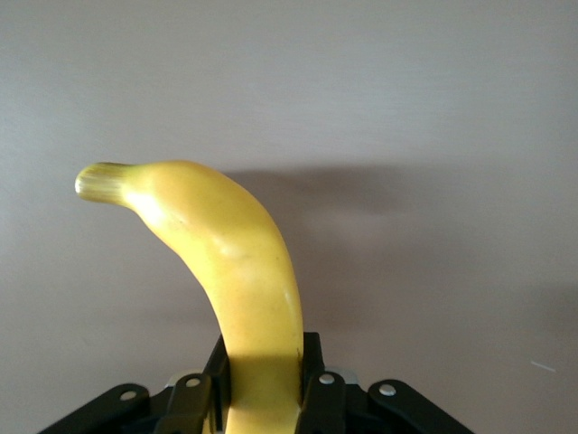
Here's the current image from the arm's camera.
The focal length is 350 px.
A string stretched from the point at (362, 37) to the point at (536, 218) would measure 15 cm.
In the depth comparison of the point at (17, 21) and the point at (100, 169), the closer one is the point at (100, 169).
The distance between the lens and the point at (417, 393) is 11 cm.
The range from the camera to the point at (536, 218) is 21 cm.
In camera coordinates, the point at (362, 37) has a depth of 20 cm.
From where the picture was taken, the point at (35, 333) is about 27 cm away.
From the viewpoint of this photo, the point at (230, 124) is 22 cm away.
